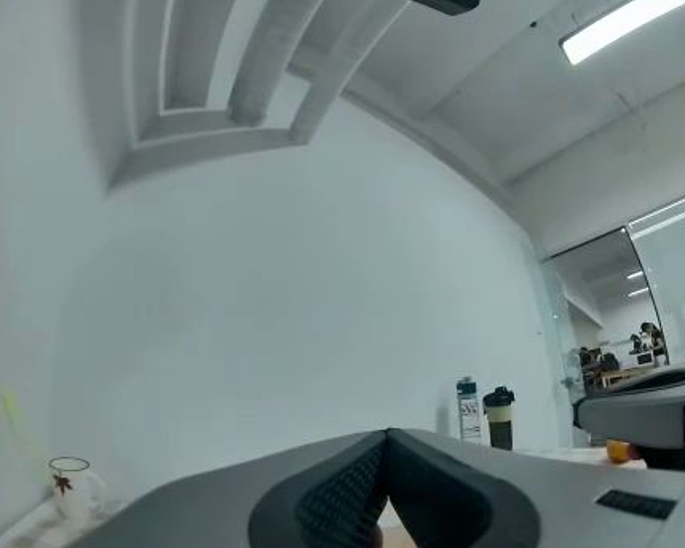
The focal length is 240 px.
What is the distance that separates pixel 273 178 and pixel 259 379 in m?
0.608

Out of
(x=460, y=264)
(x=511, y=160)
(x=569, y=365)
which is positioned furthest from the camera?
(x=511, y=160)

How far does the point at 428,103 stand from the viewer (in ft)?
5.913

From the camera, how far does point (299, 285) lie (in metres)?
0.675

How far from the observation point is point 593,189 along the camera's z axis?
5.584ft

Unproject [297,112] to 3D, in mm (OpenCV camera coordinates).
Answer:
(-178, -586, 820)

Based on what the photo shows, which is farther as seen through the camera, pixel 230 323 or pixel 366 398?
pixel 366 398

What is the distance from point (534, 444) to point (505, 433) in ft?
2.770

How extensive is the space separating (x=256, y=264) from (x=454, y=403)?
2.712 feet

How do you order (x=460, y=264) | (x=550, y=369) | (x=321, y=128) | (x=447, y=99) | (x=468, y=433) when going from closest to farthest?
(x=468, y=433) → (x=321, y=128) → (x=460, y=264) → (x=550, y=369) → (x=447, y=99)

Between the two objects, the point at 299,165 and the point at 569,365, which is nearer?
the point at 299,165

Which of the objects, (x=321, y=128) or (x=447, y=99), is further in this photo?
(x=447, y=99)

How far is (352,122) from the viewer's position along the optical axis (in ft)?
3.773

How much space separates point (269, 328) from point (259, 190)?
41.9 cm

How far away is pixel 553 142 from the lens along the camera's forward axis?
77.69 inches

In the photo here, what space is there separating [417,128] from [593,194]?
6.674ft

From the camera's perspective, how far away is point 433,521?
53 mm

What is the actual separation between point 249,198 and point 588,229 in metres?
3.000

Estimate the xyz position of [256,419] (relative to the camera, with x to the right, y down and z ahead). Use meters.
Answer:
(-0.207, 0.320, 0.485)

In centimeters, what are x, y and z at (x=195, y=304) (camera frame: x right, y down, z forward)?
(-34.4, 6.3, 53.4)

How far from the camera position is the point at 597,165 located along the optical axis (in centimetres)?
165.4

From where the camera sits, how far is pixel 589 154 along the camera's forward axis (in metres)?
1.730

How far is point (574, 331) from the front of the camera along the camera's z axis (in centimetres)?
166.9
